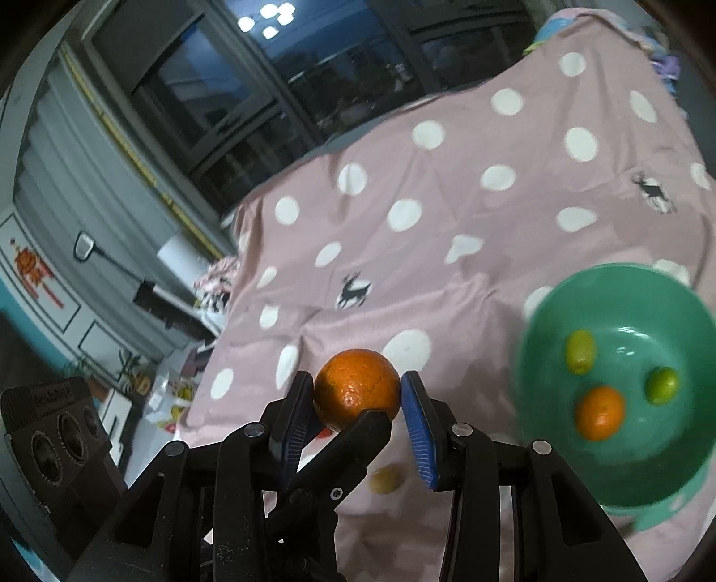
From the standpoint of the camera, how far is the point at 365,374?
11.4cm

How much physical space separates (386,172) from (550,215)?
1.108 ft

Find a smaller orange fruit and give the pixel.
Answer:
(600, 412)

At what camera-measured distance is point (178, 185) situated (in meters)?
1.010

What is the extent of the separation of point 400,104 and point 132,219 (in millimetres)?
1437

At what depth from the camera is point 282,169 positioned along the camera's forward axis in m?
1.172

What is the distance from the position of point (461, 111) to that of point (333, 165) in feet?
1.009

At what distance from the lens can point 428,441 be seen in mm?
76

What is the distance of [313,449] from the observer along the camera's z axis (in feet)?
0.955

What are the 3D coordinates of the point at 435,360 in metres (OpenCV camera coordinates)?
(0.088, 0.060, 0.298)

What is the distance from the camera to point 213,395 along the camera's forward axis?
0.466m

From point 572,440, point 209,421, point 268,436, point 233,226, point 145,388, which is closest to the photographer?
point 268,436

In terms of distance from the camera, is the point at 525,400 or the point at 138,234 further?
the point at 138,234

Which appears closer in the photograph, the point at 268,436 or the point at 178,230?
the point at 268,436

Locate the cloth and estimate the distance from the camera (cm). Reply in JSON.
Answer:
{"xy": [448, 278], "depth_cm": 32.7}

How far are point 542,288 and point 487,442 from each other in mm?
264

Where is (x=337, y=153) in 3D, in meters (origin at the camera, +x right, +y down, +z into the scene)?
(-0.042, -0.340, 0.546)

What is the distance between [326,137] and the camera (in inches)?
41.70

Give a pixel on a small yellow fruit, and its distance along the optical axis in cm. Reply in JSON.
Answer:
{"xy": [385, 479], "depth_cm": 21.2}

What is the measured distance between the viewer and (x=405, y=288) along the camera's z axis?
386 mm
